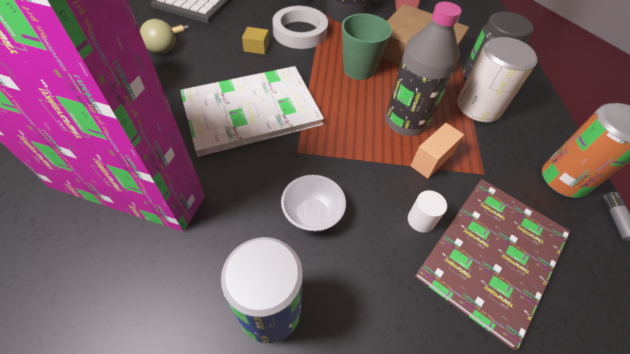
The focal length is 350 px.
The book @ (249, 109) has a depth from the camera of 53.7 centimetres.
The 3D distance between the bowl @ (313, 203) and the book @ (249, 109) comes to 18.7 centimetres.
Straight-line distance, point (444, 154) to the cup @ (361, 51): 21.4 centimetres.
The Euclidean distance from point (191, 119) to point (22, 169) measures 23.0 centimetres.
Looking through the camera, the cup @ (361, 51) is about 55.4 centimetres away.
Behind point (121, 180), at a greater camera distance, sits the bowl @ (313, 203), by 9.6 centimetres.
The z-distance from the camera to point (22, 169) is 47.2 centimetres.
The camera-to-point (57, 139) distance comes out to 33.2 centimetres.
